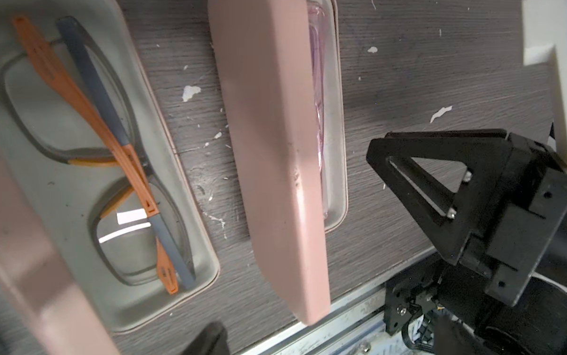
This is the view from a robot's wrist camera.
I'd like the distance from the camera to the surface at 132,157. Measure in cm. Approx. 16.0 centimetres.
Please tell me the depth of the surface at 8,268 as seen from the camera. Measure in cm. Approx. 9.8 centimetres.
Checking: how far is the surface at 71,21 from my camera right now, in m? Approx. 0.137 metres.
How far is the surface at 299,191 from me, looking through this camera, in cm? Approx. 13.1 centimetres.
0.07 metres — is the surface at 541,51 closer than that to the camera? No.
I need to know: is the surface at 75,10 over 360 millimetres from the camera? No.
